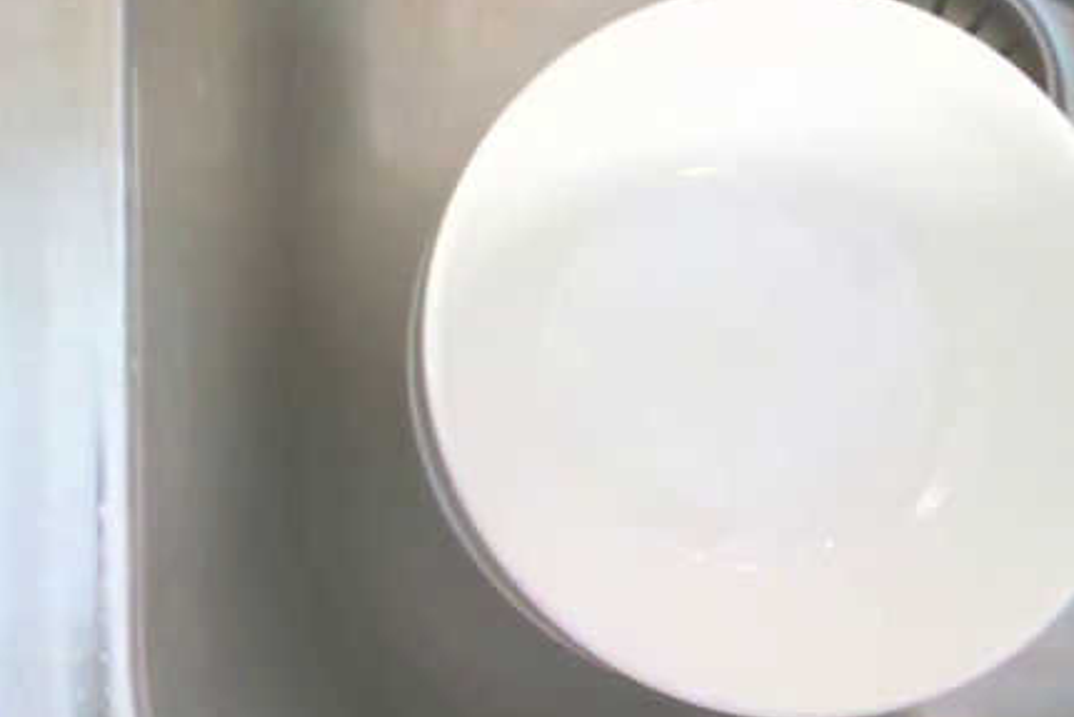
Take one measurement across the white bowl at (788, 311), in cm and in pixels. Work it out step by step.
Real size ≈ 14.4 cm
Edges: (629, 672), (951, 29)
Size in pixels = √((951 − 629)² + (672 − 29)²) = 719 px
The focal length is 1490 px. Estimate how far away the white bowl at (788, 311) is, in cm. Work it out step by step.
Distance from the camera = focal length × real size / size in pixels = 1490 × 14.4 / 719 = 29.8 cm
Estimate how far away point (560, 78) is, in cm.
30.4
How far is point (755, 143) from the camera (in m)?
0.31
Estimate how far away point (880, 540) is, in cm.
31.1
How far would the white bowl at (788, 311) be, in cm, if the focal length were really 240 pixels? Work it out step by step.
Distance from the camera = focal length × real size / size in pixels = 240 × 14.4 / 719 = 4.8 cm
